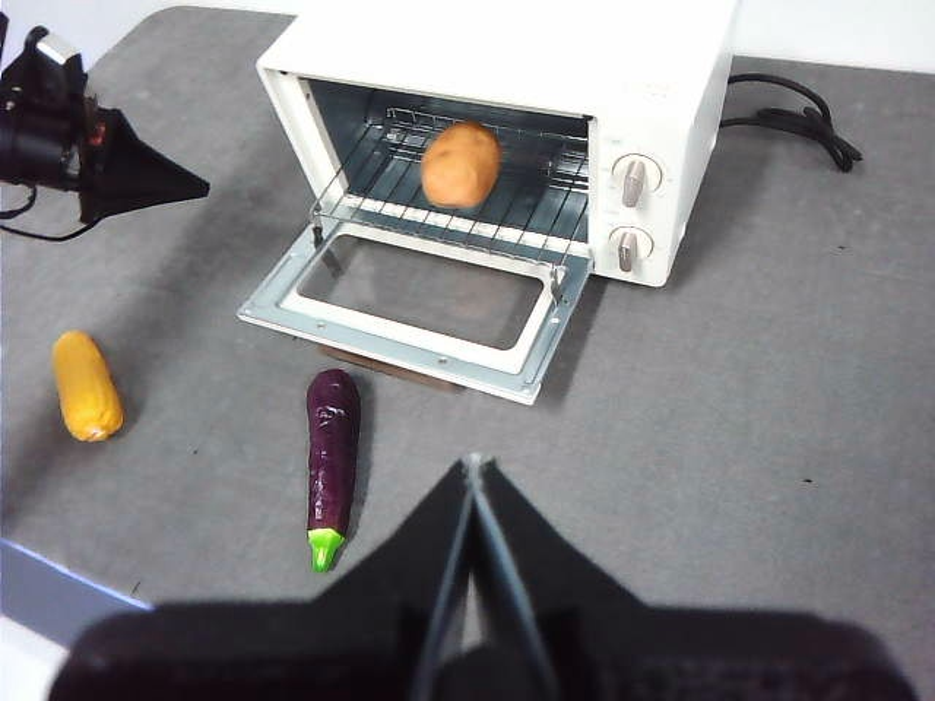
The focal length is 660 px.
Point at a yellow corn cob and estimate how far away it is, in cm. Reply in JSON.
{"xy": [84, 386], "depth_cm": 59.5}
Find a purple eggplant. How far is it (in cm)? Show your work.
Pixel: (332, 438)
Edge pixels: (333, 370), (333, 565)
Apparent size = 565 - 370 = 195 px
Real size: about 16.2 cm
Depth = focal length * real size / apparent size = 660 * 16.2 / 195 = 54.8 cm
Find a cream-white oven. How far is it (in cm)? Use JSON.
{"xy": [643, 57], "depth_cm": 49.2}
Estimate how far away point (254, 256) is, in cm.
71.4
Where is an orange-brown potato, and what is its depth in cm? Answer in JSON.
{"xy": [459, 164], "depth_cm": 55.6}
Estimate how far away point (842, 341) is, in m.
0.568
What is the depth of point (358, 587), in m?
0.081
